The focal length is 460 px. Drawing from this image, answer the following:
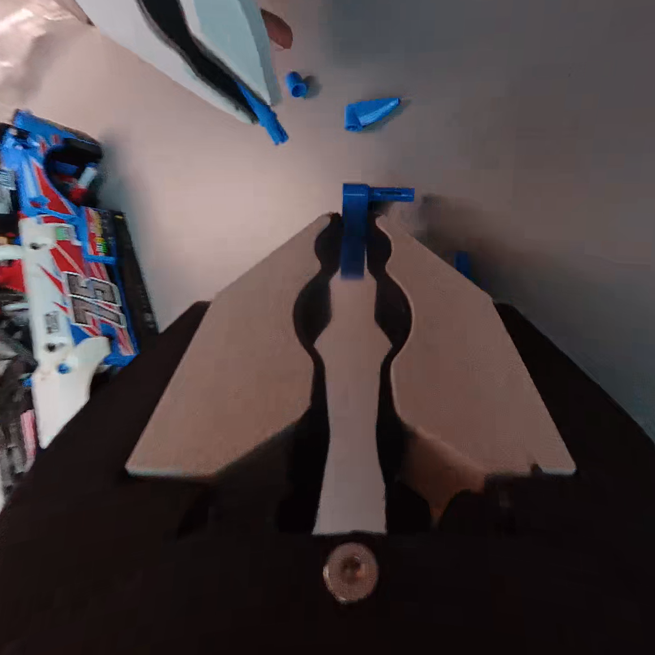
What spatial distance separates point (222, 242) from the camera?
22.0cm

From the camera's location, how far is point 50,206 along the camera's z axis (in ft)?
0.85

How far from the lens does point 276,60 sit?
0.645ft

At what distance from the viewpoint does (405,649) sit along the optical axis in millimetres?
50

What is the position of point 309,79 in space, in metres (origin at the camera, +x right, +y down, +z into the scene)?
(-0.007, -0.109, 0.183)

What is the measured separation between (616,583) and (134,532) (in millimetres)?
58

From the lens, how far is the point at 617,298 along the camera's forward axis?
0.367 ft

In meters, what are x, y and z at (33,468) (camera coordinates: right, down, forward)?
(-0.041, 0.018, 0.071)

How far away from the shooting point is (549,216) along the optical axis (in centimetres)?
12.2

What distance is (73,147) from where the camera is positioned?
0.29 meters

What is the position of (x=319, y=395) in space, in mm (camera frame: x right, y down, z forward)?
(-1, 10, 79)

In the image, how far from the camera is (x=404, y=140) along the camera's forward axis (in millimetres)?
153

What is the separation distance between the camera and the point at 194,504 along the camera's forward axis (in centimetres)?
6.6
